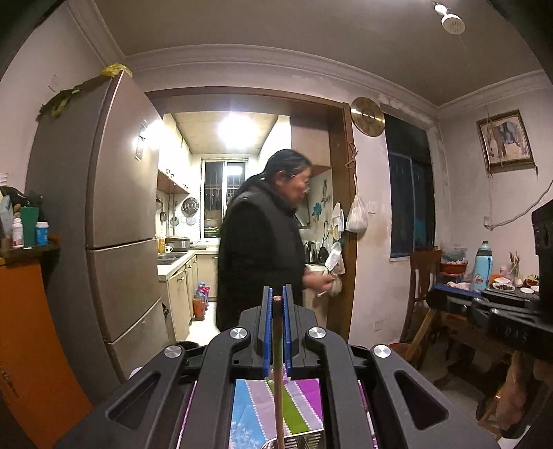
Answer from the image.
Depth reading at pixel [108, 211]? Answer in a sentence. Answer: Seen from the camera, pixel [108, 211] lies at a depth of 1.9 feet.
I wonder if pixel [325, 70] is further away from the camera than pixel [167, 219]. (yes/no) Answer: No.
Give me the direct distance from pixel [108, 211] to pixel [140, 143]. Answer in a sentence. Answer: A straight line from pixel [108, 211] to pixel [140, 143] would be 1.3 feet long.
Which is nearer to us in this shot, pixel [140, 143] or pixel [237, 301]? Answer in a sentence. Answer: Between pixel [140, 143] and pixel [237, 301], the one that comes first in depth is pixel [237, 301].
Quick check: how far is pixel [325, 70] from pixel [237, 301]? Answer in a sentence. Answer: Between pixel [325, 70] and pixel [237, 301], the distance is 5.8 feet.
Tell me: pixel [161, 188] or pixel [280, 107], which is nearer the camera? Answer in a sentence. Answer: In the depth comparison of pixel [161, 188] and pixel [280, 107], the closer one is pixel [280, 107].
How far from pixel [167, 219] is pixel [280, 107]? Answer in a sentence. Answer: Pixel [280, 107] and pixel [167, 219] sit about 8.1 feet from each other.
